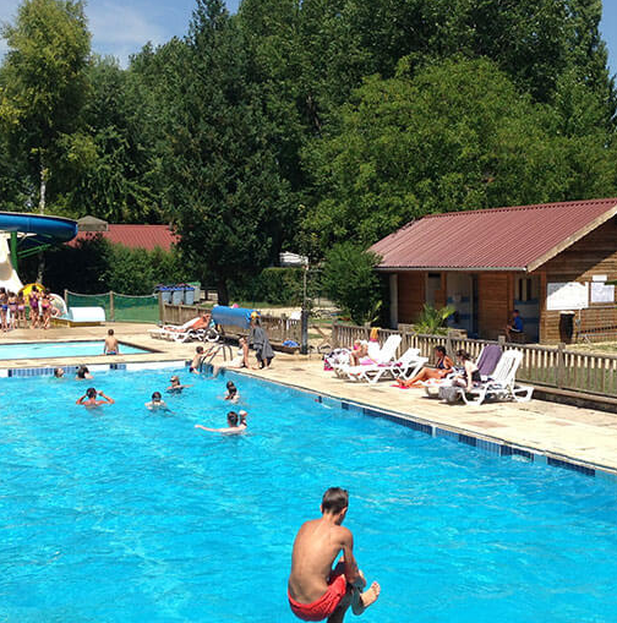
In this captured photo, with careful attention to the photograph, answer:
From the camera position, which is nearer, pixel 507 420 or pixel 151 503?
pixel 151 503

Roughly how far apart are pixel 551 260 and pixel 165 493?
1675cm

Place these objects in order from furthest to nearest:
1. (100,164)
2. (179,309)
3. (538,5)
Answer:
(100,164) → (538,5) → (179,309)

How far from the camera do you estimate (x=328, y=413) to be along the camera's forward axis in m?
19.5

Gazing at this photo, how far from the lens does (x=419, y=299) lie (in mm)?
32025

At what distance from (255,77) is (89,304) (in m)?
22.9

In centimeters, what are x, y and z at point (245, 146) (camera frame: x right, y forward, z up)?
(-356, 4835, 934)

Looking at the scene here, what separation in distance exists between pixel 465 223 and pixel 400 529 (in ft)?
70.9

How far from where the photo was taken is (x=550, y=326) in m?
27.3

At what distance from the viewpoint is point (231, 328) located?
31.3m

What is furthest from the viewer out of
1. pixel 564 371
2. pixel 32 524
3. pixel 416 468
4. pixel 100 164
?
pixel 100 164

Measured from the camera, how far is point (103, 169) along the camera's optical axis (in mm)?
68591

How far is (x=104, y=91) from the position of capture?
2680 inches

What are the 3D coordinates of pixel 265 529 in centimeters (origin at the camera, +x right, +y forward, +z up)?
(-63, 1264, -317)

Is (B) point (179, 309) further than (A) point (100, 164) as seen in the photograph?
No

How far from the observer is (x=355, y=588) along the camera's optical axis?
7.22m

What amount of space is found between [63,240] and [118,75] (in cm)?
2759

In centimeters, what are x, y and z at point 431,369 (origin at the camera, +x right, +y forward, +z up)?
(305, 2121, -142)

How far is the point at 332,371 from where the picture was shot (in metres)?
24.3

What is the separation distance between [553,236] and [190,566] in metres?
18.8

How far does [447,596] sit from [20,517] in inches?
264

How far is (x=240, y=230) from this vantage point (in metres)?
47.5
